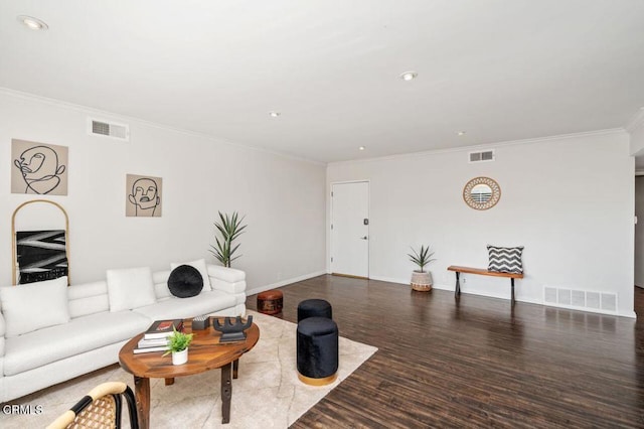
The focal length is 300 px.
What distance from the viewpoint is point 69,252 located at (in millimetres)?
3400

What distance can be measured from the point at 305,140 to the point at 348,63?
2.62m

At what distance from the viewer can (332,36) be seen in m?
2.13

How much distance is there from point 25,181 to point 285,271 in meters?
4.12

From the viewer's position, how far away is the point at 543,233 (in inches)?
196

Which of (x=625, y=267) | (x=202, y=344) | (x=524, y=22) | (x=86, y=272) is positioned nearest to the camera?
(x=524, y=22)

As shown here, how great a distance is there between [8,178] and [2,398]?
206 centimetres

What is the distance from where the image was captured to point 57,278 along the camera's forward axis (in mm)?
3184

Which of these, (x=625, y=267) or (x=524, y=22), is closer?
(x=524, y=22)

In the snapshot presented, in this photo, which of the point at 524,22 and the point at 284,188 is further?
the point at 284,188

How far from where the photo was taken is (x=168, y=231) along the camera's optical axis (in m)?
4.33

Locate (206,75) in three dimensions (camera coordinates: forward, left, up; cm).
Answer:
(272, 104, 126)

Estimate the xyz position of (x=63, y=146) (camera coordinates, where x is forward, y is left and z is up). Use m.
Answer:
(3.38, 2.90, 0.76)

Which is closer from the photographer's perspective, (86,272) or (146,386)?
(146,386)

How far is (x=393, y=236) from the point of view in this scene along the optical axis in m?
6.47

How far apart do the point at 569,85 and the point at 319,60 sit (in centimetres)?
246

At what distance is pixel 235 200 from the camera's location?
5.25 m

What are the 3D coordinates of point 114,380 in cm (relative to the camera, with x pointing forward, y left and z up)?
(267, 184, -147)

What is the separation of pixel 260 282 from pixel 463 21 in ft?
16.1

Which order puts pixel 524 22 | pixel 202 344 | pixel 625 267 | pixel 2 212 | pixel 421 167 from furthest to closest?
1. pixel 421 167
2. pixel 625 267
3. pixel 2 212
4. pixel 202 344
5. pixel 524 22

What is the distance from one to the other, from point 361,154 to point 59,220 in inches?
195

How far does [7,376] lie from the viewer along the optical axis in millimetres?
2225

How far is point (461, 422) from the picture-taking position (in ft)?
6.97
